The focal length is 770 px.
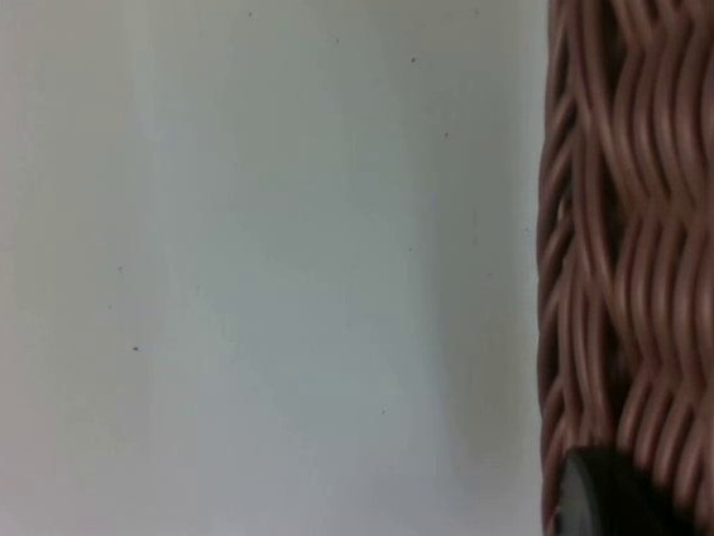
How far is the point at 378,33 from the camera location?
28.0 cm

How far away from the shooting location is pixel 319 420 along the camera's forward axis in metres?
0.281

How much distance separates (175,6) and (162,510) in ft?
0.536

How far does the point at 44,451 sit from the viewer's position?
0.783 ft

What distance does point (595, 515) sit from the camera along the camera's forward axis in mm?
118

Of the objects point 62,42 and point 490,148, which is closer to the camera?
point 62,42

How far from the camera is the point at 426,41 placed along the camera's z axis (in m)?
0.289

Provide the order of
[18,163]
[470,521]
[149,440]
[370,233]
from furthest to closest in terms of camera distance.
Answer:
[470,521], [370,233], [149,440], [18,163]

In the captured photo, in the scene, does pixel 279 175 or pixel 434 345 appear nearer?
pixel 279 175

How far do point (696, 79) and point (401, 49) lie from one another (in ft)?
0.674

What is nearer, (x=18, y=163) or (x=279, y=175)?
(x=18, y=163)

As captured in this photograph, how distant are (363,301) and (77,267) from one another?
3.97 inches

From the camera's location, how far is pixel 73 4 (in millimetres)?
233

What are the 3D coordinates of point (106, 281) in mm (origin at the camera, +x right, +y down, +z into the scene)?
(-79, 4, 243)

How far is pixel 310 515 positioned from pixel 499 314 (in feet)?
0.357

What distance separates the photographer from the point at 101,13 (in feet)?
0.777

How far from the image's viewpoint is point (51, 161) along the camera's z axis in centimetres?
23.3

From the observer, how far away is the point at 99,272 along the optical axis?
242 millimetres

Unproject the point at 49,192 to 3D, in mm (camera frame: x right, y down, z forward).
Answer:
(-92, -23, 234)

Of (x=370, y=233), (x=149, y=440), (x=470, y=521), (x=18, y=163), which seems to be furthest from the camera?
(x=470, y=521)

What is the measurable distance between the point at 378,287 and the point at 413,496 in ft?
0.278

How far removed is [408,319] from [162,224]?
10.0 cm

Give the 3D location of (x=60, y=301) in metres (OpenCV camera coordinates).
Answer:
(-0.091, 0.010, 0.237)
